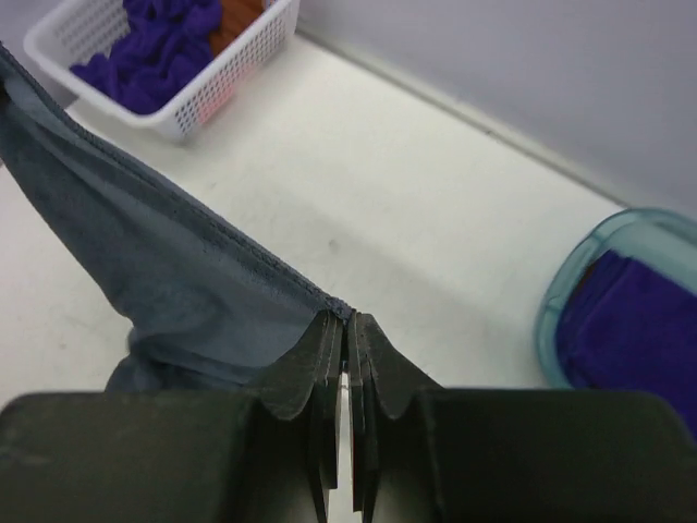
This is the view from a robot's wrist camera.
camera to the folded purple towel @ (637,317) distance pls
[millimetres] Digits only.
453

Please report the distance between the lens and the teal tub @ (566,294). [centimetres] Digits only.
43.6

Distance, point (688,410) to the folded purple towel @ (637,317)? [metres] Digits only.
0.097

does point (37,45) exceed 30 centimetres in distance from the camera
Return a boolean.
true

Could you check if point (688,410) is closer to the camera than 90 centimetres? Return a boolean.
true

